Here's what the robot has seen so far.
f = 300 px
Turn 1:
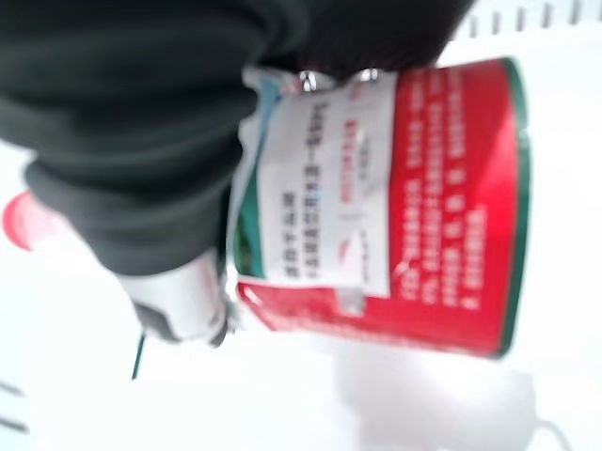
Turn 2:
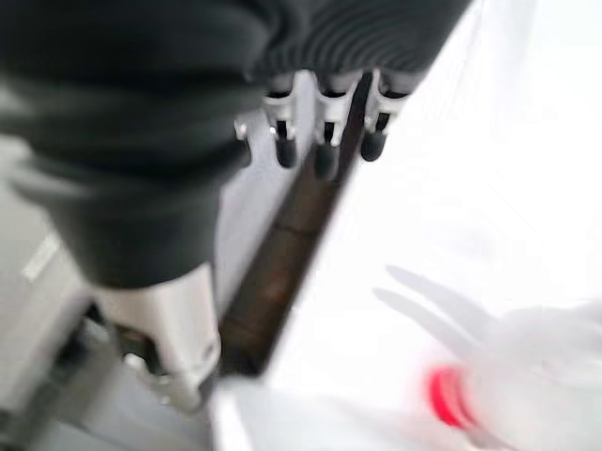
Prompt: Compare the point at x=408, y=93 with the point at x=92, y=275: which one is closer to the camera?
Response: point at x=92, y=275

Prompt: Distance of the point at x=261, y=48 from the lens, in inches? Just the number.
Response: 2.2

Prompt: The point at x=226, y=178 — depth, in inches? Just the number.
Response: 2.5

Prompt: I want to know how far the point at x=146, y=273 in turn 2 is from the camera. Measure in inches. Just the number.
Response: 2.7

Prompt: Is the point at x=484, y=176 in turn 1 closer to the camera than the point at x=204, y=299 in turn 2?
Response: yes

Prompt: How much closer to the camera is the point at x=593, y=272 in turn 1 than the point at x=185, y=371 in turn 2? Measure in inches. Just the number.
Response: 1.2

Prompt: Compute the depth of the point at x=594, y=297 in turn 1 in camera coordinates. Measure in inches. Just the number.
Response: 2.4

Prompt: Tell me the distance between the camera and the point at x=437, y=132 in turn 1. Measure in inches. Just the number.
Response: 2.5

